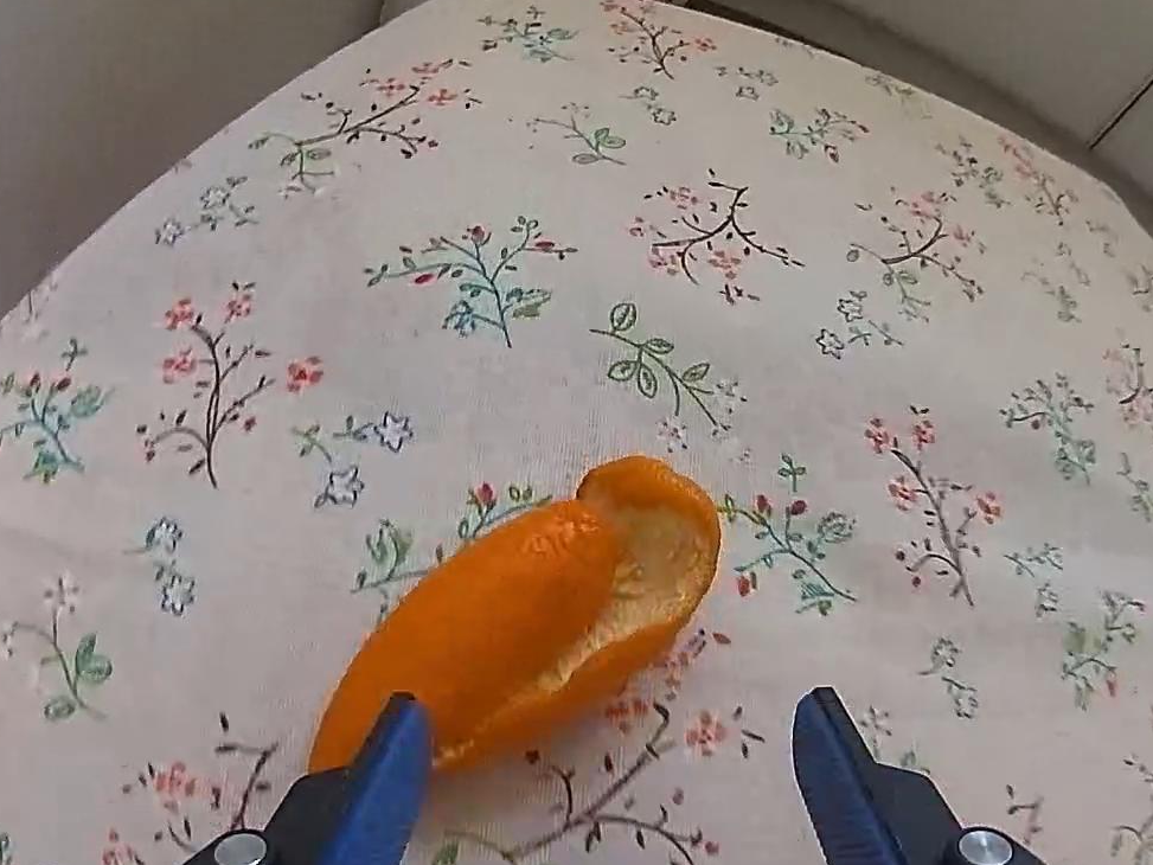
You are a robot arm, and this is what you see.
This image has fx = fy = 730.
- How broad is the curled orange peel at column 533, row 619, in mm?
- Around 39 mm across.
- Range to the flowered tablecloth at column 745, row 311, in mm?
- It's roughly 207 mm from the lens.
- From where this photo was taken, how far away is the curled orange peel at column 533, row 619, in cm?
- It's 13.3 cm away.
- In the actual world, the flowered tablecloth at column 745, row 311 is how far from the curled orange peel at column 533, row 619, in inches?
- 4.8 in
